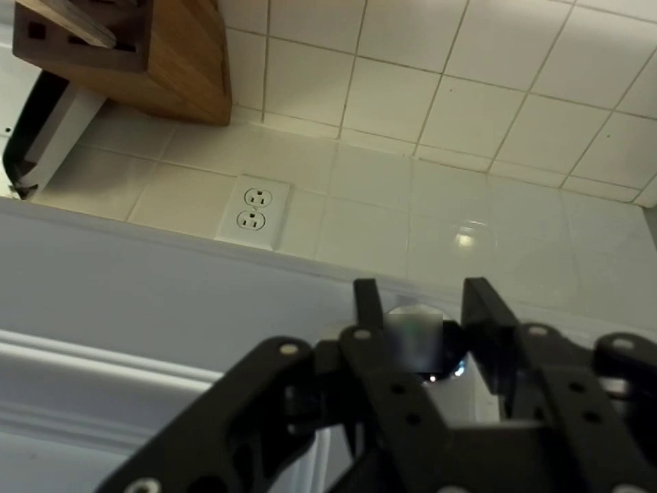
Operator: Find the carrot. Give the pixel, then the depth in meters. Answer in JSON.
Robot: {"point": null, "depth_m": null}
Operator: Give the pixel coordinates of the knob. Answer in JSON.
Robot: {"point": [428, 342]}
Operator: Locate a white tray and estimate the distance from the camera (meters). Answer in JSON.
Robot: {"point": null, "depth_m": null}
